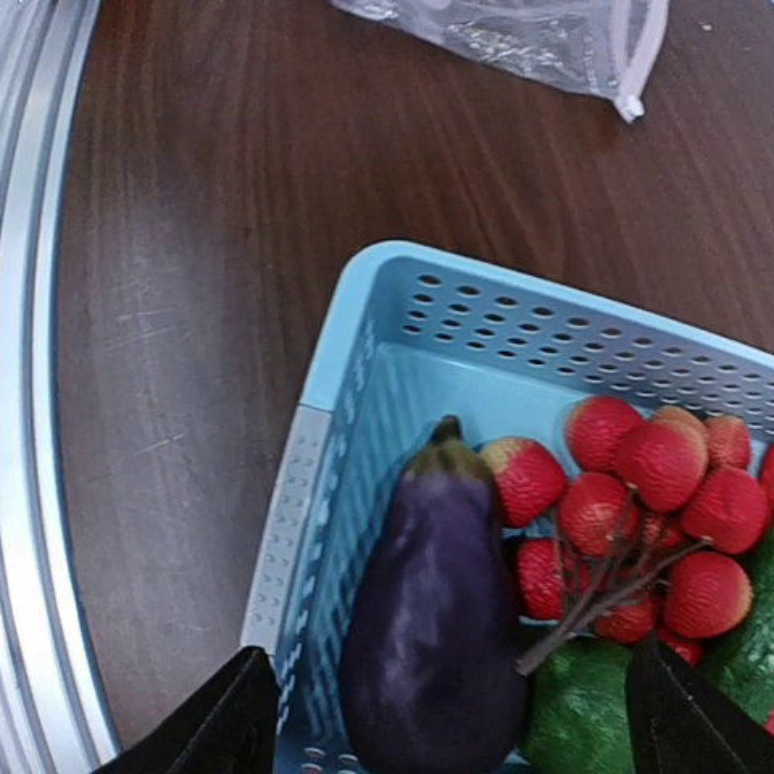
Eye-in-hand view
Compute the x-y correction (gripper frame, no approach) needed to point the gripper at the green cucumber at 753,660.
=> Right by 5.0 inches and down by 3.6 inches.
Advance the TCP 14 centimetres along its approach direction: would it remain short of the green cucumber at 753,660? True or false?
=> False.
